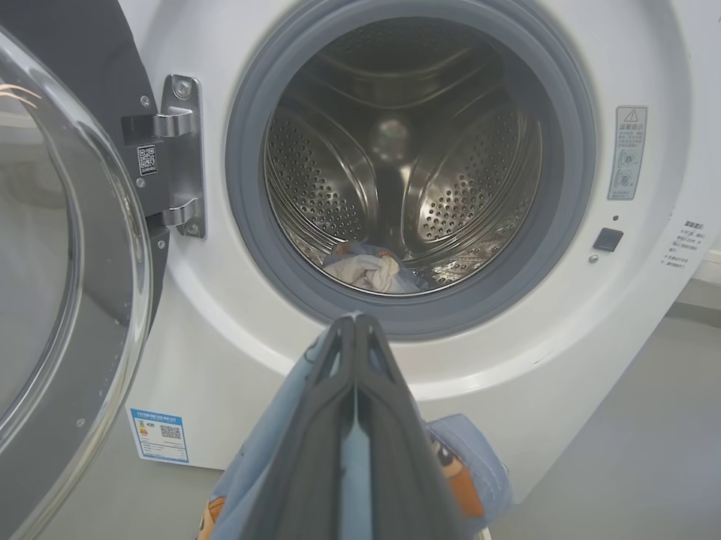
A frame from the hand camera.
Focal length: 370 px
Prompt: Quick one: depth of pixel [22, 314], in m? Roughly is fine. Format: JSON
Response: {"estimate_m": 0.20}

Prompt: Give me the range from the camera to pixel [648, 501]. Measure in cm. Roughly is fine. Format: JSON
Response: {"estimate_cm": 61}

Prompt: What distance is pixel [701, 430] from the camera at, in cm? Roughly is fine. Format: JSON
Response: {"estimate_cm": 77}

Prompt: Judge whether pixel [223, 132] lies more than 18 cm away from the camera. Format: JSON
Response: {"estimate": true}

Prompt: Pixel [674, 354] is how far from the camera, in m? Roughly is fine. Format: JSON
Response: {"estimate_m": 1.01}

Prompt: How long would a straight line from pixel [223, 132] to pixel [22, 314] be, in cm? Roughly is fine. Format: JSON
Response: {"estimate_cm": 19}

